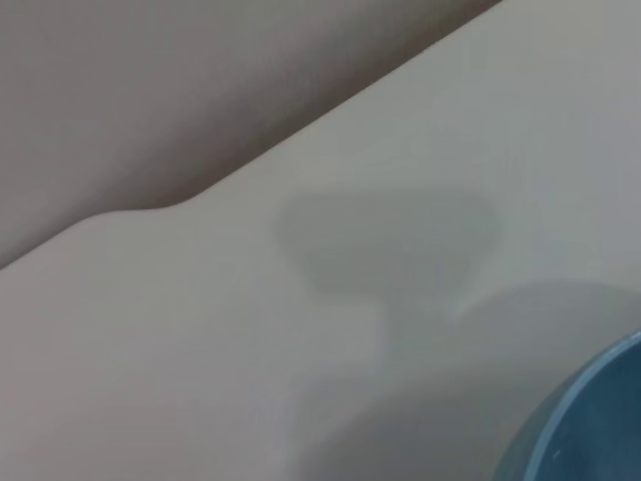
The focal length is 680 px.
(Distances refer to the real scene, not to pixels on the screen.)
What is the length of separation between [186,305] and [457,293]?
0.131 meters

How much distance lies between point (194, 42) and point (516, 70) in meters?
0.163

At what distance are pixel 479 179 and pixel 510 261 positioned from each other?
4.4 cm

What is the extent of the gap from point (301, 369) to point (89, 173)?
149 mm

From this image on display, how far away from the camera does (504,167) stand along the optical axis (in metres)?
0.332

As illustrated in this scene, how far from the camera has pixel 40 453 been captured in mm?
319

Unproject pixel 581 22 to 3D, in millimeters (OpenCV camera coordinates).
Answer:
(134, -112, 356)

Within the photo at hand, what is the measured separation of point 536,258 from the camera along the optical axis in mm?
312

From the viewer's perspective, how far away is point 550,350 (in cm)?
29.6

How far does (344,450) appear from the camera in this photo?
0.968 ft

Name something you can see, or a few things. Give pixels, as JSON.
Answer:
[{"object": "bowl", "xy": [598, 447]}]

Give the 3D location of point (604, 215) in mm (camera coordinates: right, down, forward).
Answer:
(130, -11, 314)

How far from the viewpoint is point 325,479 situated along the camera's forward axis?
0.958ft

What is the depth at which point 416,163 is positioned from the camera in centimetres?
34.2

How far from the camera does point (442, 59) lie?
1.191 ft
